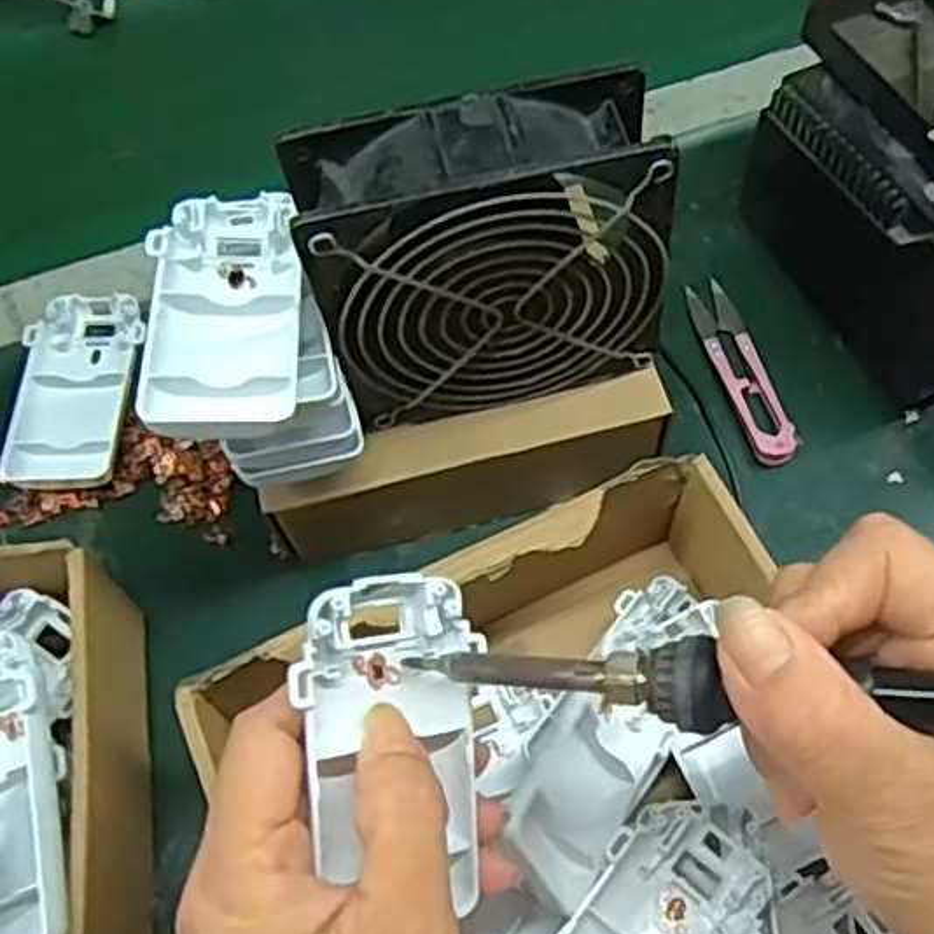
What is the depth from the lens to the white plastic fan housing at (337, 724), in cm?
26.1
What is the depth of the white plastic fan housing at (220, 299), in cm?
32.3
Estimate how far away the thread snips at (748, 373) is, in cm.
46.0
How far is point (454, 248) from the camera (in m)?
0.33
